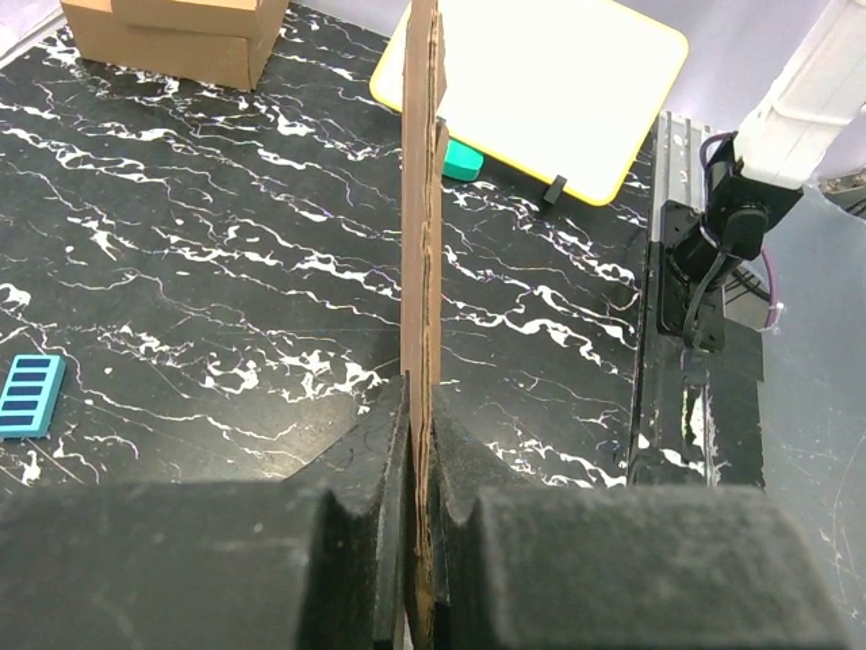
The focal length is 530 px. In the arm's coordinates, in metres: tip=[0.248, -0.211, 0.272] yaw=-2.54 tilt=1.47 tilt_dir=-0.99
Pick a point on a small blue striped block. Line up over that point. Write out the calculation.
Small blue striped block: at (31, 389)
Where the gripper would land: (339, 566)
Offset right in the image ≈ -0.224 m
Offset up in the image ≈ 0.099 m
Image right, in the arm's axes = (cos(yaw), sin(yaw)) = (cos(-2.54), sin(-2.54)) = (-0.824, -0.566)
Image up, in the arm's axes = (-sin(yaw), cos(yaw)) = (0.566, -0.824)
Move = offset right × image right + offset up × image up = -0.224 × (-0.824, -0.566) + 0.099 × (0.566, -0.824) = (0.241, 0.045) m
Goal = tip + move = (0.248, -0.211) + (0.241, 0.045) = (0.489, -0.166) m
Distance to move = √(0.241² + 0.045²) = 0.245 m
Lined up to begin with (within 0.02 m)? 0.245 ≥ 0.02, so no
